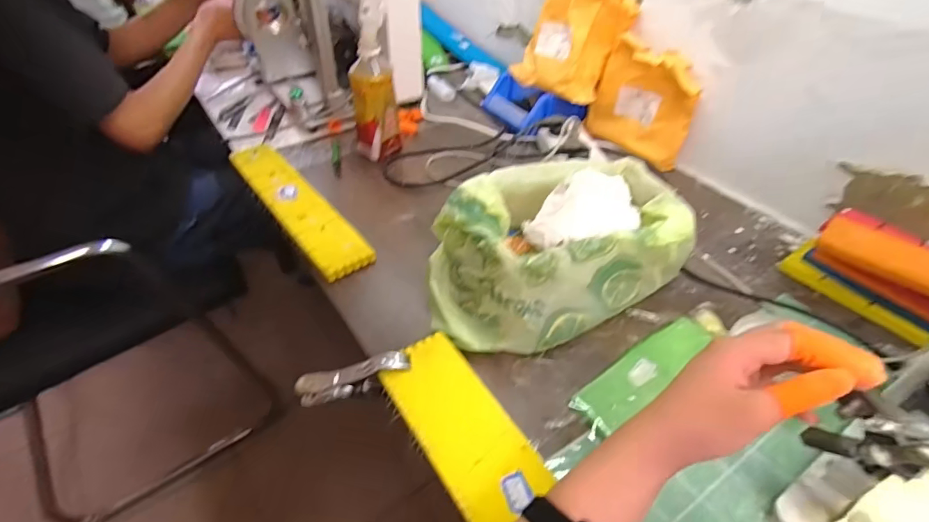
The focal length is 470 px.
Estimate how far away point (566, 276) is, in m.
0.486
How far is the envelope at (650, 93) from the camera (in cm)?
76.7
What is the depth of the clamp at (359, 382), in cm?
49.3
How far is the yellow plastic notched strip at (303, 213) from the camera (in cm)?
69.1
